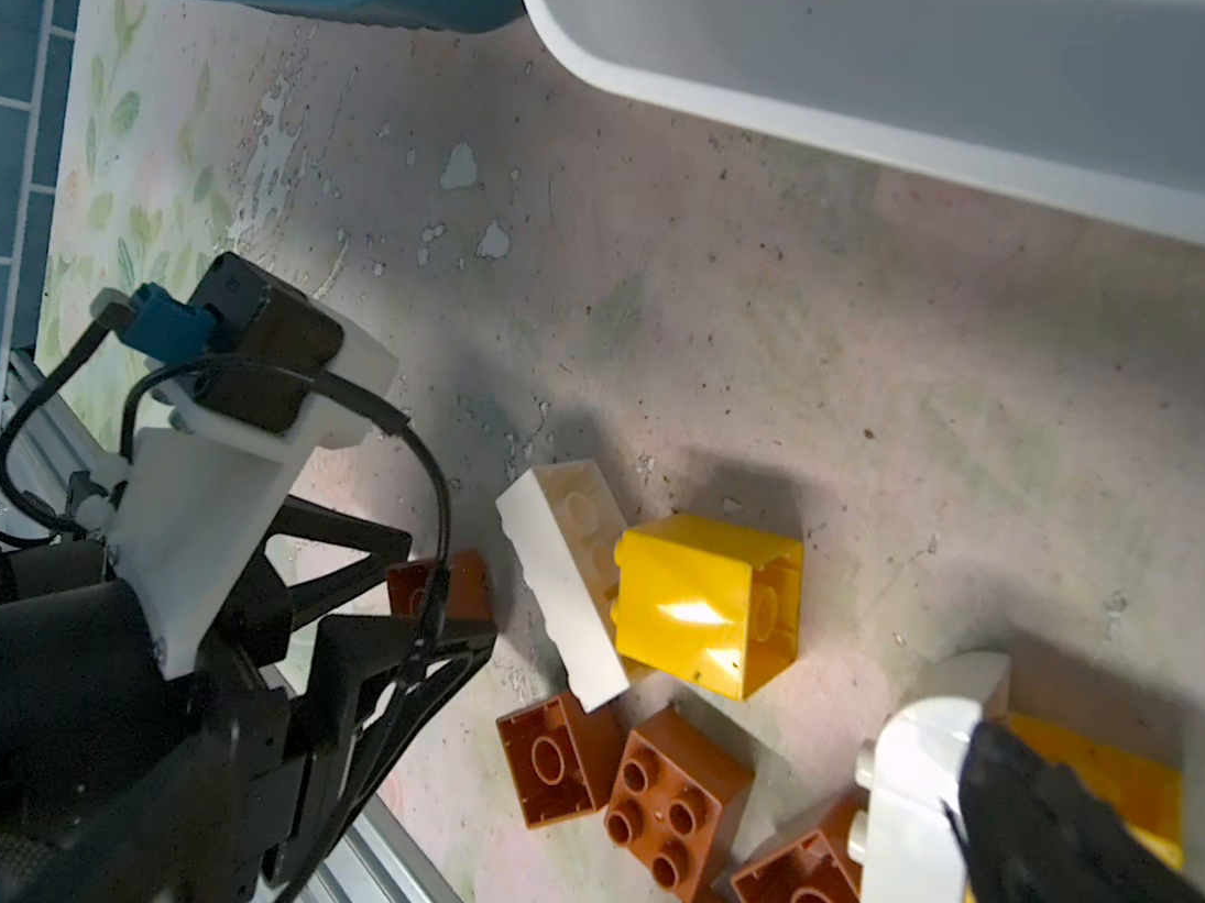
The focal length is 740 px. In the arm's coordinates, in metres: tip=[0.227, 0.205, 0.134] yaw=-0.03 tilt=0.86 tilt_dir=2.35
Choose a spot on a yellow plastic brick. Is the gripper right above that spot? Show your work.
Yellow plastic brick: at (709, 581)
Spot straight below the gripper: (888, 590)
Gap right in the image ≈ -0.033 m
Gap up in the image ≈ 0.003 m
Image right, in the arm's axes = (cos(yaw), sin(yaw)) = (cos(-0.03), sin(-0.03)) = (1.000, -0.030)
Image up, in the arm's axes = (-sin(yaw), cos(yaw)) = (0.030, 1.000)
Move = gap right × image right + gap up × image up = -0.033 × (1.000, -0.030) + 0.003 × (0.030, 1.000) = (-0.033, 0.004) m
New position = tip + move = (0.227, 0.205) + (-0.033, 0.004) = (0.194, 0.209) m
Distance to move = √((-0.033)² + 0.004²) = 0.033 m
Lined up (within 0.02 m)? 0.033 ≥ 0.02, so no
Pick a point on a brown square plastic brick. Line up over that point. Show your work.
Brown square plastic brick: at (797, 893)
Spot straight below the gripper: (888, 590)
Gap right in the image ≈ -0.018 m
Gap up in the image ≈ -0.067 m
Image right, in the arm's axes = (cos(yaw), sin(yaw)) = (cos(-0.03), sin(-0.03)) = (1.000, -0.030)
Image up, in the arm's axes = (-sin(yaw), cos(yaw)) = (0.030, 1.000)
Move = gap right × image right + gap up × image up = -0.018 × (1.000, -0.030) + (-0.067) × (0.030, 1.000) = (-0.020, -0.066) m
New position = tip + move = (0.227, 0.205) + (-0.020, -0.066) = (0.207, 0.139) m
Distance to move = √((-0.020)² + (-0.066)²) = 0.069 m
Already lined up (within 0.02 m)? 0.069 ≥ 0.02, so no
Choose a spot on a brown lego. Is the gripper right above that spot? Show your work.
Brown lego: at (679, 792)
Spot straight below the gripper: (888, 590)
Gap right in the image ≈ -0.052 m
Gap up in the image ≈ -0.055 m
Image right, in the arm's axes = (cos(yaw), sin(yaw)) = (cos(-0.03), sin(-0.03)) = (1.000, -0.030)
Image up, in the arm's axes = (-sin(yaw), cos(yaw)) = (0.030, 1.000)
Move = gap right × image right + gap up × image up = -0.052 × (1.000, -0.030) + (-0.055) × (0.030, 1.000) = (-0.054, -0.053) m
New position = tip + move = (0.227, 0.205) + (-0.054, -0.053) = (0.173, 0.152) m
Distance to move = √((-0.054)² + (-0.053)²) = 0.076 m
Lined up (within 0.02 m)? 0.076 ≥ 0.02, so no
